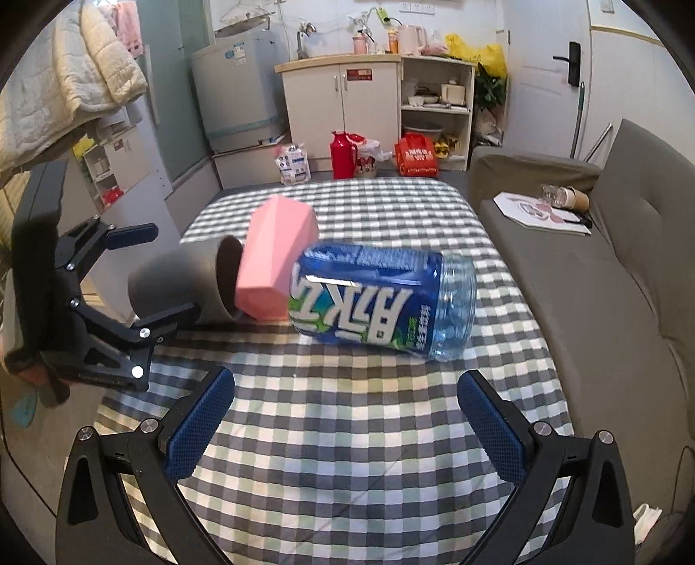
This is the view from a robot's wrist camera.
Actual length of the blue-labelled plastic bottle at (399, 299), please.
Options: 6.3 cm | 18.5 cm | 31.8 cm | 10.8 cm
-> 10.8 cm
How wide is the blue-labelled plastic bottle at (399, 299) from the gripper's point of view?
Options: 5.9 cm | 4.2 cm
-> 5.9 cm
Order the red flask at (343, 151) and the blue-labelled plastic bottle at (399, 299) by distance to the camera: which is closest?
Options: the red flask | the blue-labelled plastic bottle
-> the blue-labelled plastic bottle
